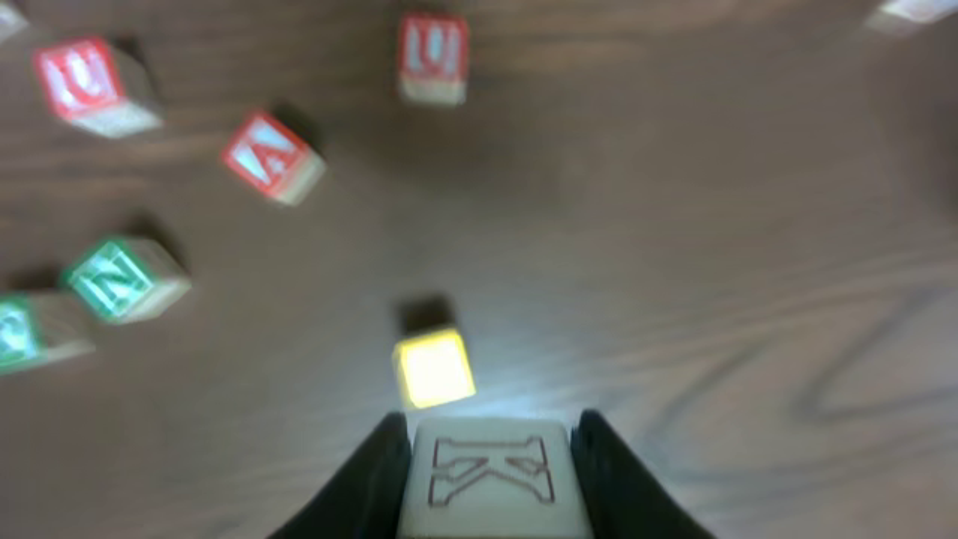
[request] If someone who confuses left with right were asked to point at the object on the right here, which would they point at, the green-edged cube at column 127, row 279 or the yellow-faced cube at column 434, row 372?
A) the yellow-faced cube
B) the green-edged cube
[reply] B
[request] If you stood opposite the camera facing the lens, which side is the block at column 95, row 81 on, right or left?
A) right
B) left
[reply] A
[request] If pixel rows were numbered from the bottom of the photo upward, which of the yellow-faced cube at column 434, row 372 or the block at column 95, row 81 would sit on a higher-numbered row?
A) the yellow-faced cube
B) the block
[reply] B
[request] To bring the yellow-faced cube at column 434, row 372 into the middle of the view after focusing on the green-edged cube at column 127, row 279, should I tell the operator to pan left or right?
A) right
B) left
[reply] A
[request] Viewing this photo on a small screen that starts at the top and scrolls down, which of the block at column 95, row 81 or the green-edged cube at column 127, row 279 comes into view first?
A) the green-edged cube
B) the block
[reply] B
